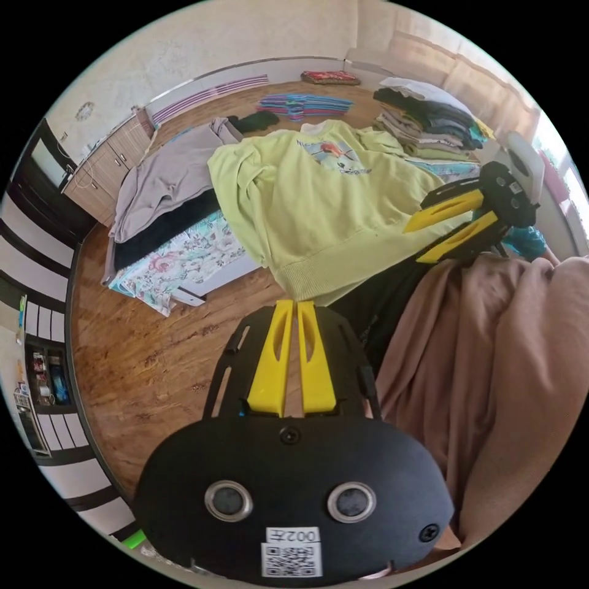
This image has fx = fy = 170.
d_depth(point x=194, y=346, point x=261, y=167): 22 in.
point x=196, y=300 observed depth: 37 in.
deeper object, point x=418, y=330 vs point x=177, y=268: Point x=177, y=268.
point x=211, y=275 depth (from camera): 28 in.
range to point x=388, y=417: 7 in.
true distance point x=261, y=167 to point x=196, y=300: 33 in.
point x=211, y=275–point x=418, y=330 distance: 30 in.
